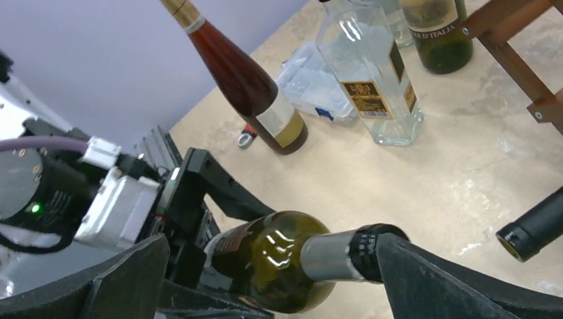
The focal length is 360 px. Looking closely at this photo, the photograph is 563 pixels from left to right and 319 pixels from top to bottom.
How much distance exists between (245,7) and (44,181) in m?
0.711

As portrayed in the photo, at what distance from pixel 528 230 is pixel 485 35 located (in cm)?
17.7

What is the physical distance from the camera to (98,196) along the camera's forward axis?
0.224m

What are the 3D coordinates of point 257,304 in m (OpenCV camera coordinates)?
(-0.018, 0.107, 0.269)

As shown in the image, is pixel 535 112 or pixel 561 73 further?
pixel 561 73

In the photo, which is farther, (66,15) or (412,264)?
(66,15)

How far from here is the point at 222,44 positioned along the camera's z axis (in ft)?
1.555

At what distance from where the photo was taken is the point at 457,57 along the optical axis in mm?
507

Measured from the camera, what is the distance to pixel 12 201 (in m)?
0.246

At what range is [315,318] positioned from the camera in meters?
0.431

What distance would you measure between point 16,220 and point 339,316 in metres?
0.333

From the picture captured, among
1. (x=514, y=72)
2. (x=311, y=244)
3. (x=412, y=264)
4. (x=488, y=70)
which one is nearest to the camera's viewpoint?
(x=412, y=264)

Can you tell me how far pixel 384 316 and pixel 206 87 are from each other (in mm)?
685

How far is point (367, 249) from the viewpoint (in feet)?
0.559

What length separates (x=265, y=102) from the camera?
1.744 ft

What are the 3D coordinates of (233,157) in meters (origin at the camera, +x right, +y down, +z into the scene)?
(-0.092, -0.003, 0.689)

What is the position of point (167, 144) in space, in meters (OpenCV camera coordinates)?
(-0.274, -0.036, 0.863)

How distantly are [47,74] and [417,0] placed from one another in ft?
2.360

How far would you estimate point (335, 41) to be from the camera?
0.388 meters

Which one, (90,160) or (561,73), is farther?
(561,73)

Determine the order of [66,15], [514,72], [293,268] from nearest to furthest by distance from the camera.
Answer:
1. [293,268]
2. [514,72]
3. [66,15]

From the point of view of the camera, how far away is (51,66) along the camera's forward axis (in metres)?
0.725

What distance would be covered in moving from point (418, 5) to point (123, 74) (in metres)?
0.630
